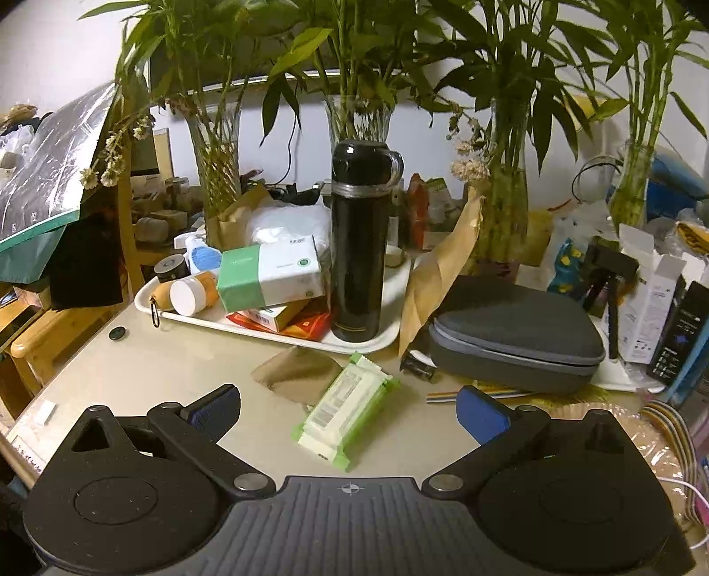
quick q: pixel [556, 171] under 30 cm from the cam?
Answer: Nope.
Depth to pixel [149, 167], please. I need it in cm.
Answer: ~74.4 cm.
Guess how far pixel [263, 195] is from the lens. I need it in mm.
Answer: ~601 mm.
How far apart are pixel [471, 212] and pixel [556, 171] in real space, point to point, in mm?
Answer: ~686 mm.
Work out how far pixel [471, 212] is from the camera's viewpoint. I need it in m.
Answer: ~0.344 m.
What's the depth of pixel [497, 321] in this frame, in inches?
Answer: ~13.1 in.
